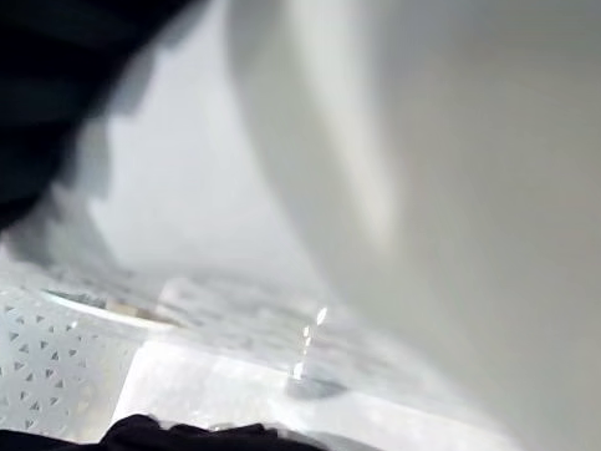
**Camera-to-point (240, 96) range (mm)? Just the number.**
91

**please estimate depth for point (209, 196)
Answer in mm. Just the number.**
99

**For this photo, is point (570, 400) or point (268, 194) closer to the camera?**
point (268, 194)

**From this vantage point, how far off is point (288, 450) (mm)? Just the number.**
106

